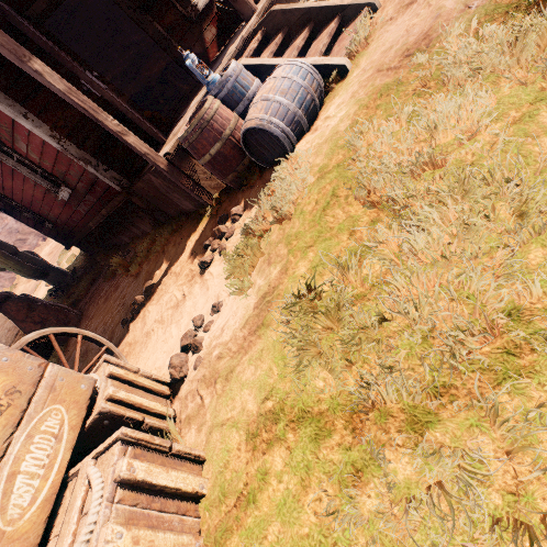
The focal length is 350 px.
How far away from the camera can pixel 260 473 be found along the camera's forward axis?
64.6 inches

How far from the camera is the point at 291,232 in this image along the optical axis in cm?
265

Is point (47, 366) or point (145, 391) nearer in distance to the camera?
point (47, 366)

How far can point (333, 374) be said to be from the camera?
5.61ft

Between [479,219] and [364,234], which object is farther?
[364,234]

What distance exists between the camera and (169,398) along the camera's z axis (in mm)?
2772

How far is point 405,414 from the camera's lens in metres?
1.46

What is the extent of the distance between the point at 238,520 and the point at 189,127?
3677mm

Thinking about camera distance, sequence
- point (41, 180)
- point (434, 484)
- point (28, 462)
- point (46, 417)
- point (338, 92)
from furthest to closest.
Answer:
point (41, 180) > point (338, 92) > point (46, 417) > point (28, 462) > point (434, 484)

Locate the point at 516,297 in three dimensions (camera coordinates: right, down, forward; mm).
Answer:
(1065, 105, 1475)

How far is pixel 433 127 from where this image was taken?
2.19 meters

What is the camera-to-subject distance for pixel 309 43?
5.29 meters

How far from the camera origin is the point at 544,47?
2.11 metres

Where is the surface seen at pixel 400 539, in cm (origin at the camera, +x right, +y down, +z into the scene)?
(45, 95, 118)

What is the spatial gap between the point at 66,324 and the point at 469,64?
818 centimetres

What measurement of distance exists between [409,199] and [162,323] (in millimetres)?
3018

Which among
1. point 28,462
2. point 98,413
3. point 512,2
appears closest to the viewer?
point 28,462

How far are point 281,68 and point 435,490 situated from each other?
13.3 feet

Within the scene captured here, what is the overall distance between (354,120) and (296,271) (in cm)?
159

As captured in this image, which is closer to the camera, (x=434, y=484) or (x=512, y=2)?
(x=434, y=484)

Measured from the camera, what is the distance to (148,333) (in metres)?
4.12

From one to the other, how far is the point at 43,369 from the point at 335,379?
1.74 meters

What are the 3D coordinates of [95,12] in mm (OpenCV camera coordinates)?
(-6473, -9498, 13721)
